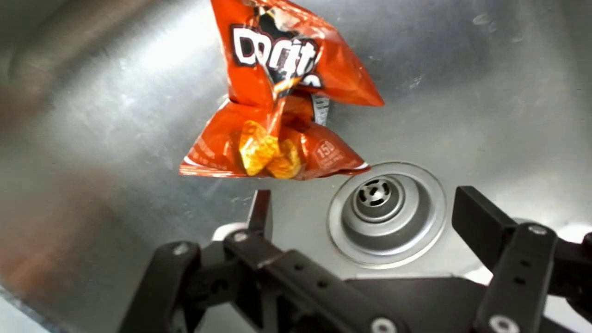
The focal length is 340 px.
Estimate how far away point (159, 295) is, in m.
0.088
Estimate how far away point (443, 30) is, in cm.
24.8
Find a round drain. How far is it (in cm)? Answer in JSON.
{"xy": [387, 208], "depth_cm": 31.9}
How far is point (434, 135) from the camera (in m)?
0.282
